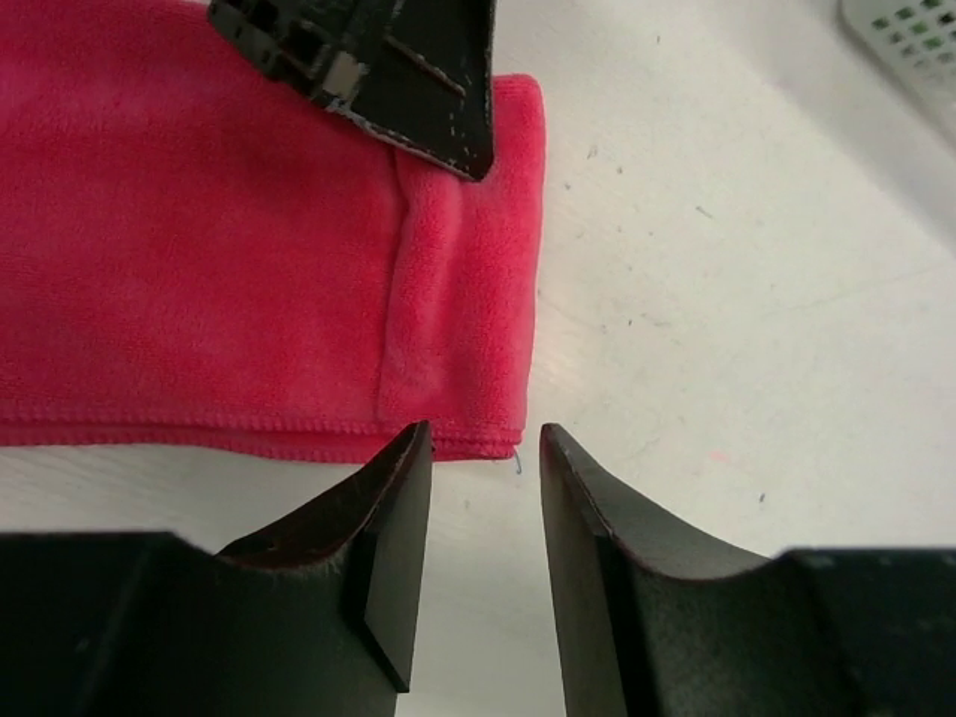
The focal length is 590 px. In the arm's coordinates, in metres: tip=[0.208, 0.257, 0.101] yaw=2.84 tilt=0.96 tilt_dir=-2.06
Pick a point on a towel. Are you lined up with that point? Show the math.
Towel: pixel (236, 275)
Spot straight below the gripper: (443, 428)
Gap right in the image ≈ -0.070 m
Gap up in the image ≈ 0.053 m
Image right, in the arm's axes = (cos(yaw), sin(yaw)) = (cos(2.84), sin(2.84)) = (-0.955, 0.297)
Image up, in the arm's axes = (-sin(yaw), cos(yaw)) = (-0.297, -0.955)
Move = gap right × image right + gap up × image up = -0.070 × (-0.955, 0.297) + 0.053 × (-0.297, -0.955) = (0.051, -0.071) m
New position = tip + move = (0.208, 0.257) + (0.051, -0.071) = (0.259, 0.186) m
Length of the move = √(0.051² + (-0.071)²) = 0.087 m
Lined up (within 0.02 m)? 0.087 ≥ 0.02, so no
